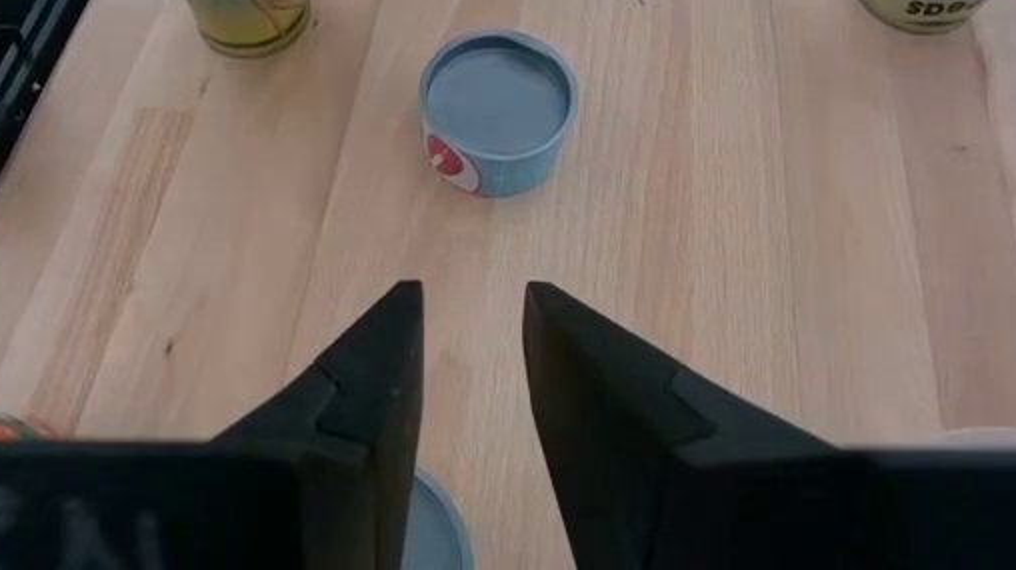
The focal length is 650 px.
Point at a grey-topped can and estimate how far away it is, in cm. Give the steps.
Position in the image: (501, 87)
Edge pixels: (499, 31), (499, 197)
Apparent span = 197 - 31 = 166 px
Physical span ≈ 7.2 cm
Distance = focal length × physical span / apparent span = 650 × 7.2 / 166 = 28.2 cm
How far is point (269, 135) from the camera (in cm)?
35.0
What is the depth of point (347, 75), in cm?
36.6
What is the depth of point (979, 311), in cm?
30.2
